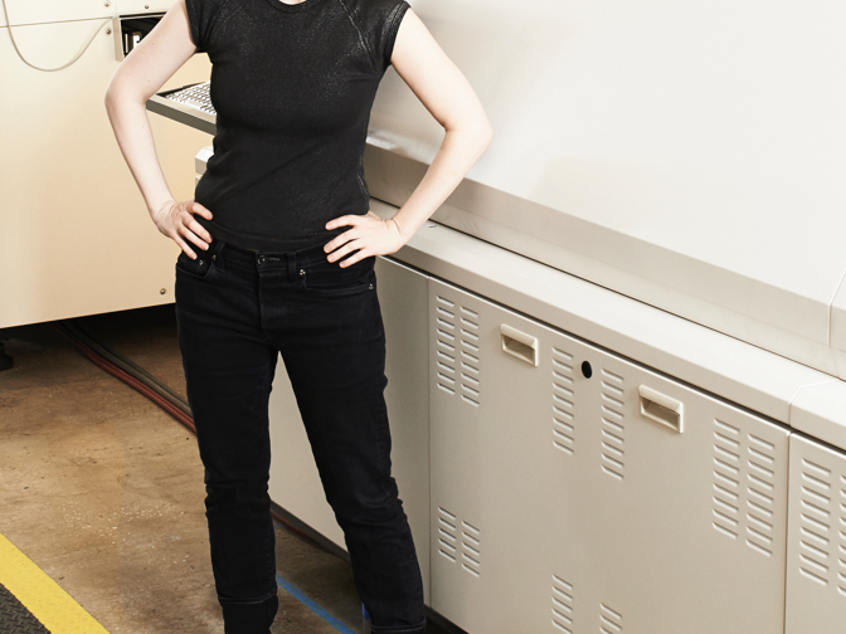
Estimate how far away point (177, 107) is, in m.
2.737
